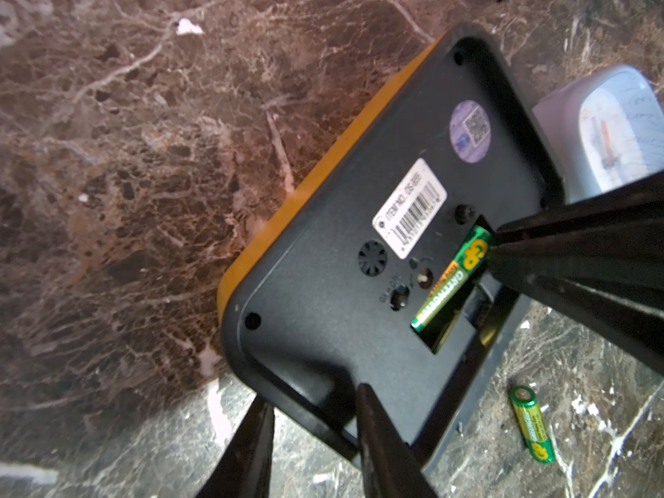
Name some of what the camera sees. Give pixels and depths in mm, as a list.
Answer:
- battery [452, 279]: 113 mm

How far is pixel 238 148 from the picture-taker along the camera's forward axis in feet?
0.362

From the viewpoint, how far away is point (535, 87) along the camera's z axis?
0.624ft

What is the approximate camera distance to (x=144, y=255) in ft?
0.321

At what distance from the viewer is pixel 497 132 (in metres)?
0.120

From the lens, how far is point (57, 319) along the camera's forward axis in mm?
88

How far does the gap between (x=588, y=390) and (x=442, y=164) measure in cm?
24.0

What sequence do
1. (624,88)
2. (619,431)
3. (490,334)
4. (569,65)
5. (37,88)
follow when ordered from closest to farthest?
(37,88) → (490,334) → (624,88) → (569,65) → (619,431)

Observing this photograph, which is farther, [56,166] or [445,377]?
[445,377]

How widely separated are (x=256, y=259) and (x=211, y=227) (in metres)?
0.040

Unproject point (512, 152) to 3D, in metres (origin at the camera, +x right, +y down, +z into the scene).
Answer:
(0.077, -0.039, 0.125)

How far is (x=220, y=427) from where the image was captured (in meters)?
0.113

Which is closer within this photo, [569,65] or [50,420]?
[50,420]

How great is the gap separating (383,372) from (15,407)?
121mm

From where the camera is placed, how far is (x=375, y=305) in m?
0.098

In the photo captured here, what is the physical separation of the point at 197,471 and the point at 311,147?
0.134 metres

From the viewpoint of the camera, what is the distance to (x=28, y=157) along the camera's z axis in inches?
3.23

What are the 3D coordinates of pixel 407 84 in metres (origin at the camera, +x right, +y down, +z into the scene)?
(0.026, -0.054, 0.098)
